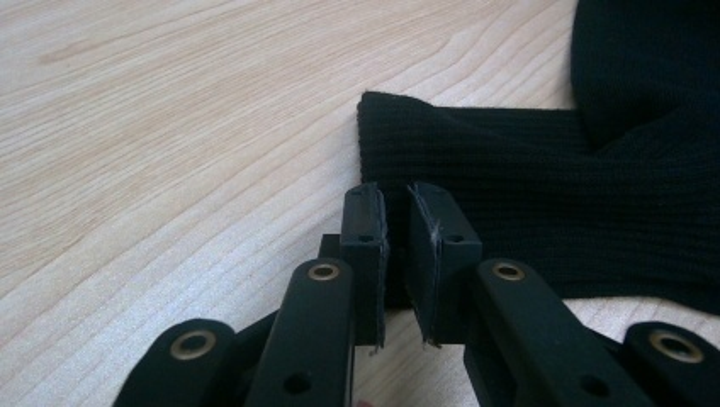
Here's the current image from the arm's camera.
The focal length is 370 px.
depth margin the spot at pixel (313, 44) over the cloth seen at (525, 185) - 58 mm
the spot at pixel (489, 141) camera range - 109 mm
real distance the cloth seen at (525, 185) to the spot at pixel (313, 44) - 110 mm
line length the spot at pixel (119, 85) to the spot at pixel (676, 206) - 198 mm
